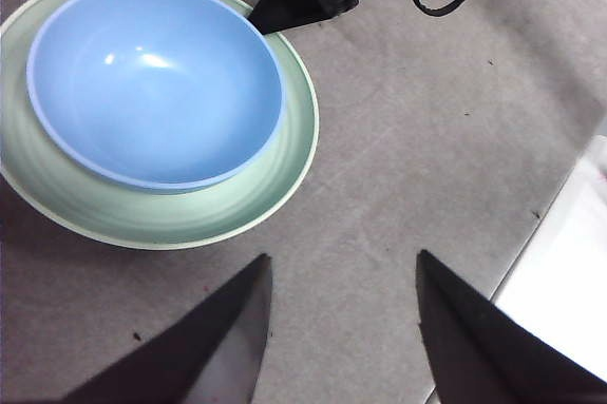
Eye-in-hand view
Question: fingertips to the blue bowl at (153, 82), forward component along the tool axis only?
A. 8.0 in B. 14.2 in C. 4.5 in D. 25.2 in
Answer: A.

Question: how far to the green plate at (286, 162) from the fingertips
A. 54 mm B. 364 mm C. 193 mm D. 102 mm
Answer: C.

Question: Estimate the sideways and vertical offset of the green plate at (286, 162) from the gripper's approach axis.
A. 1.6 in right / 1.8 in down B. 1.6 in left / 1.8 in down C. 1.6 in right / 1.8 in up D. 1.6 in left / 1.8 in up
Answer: B.

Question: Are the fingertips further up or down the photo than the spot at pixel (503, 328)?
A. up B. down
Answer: A.

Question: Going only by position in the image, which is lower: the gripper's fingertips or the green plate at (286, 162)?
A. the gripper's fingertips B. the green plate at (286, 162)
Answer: A.

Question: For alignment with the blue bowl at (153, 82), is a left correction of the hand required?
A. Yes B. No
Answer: A.

